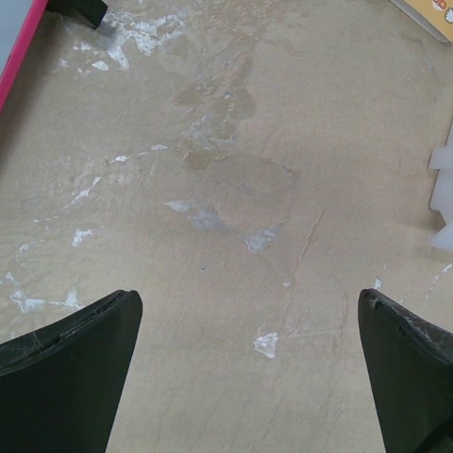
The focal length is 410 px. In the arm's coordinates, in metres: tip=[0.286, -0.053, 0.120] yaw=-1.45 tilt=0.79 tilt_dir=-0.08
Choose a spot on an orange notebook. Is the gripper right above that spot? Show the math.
Orange notebook: pixel (433, 18)
Spot straight below the gripper: (221, 259)
Gap right in the picture ~ 0.131 m
Gap up in the picture ~ 0.152 m
Picture right, in the arm's axes = (cos(yaw), sin(yaw)) = (cos(-1.45), sin(-1.45)) = (0.121, -0.993)
Picture up, in the arm's axes = (-sin(yaw), cos(yaw)) = (0.993, 0.121)
Move = gap right * picture right + gap up * picture up = 0.131 * (0.121, -0.993) + 0.152 * (0.993, 0.121) = (0.167, -0.112) m
New position = tip + move = (0.286, -0.053) + (0.167, -0.112) = (0.453, -0.165) m
Distance to move = sqrt(0.167**2 + (-0.112)**2) = 0.201 m
Lined up (within 0.02 m)? 0.201 >= 0.02, so no
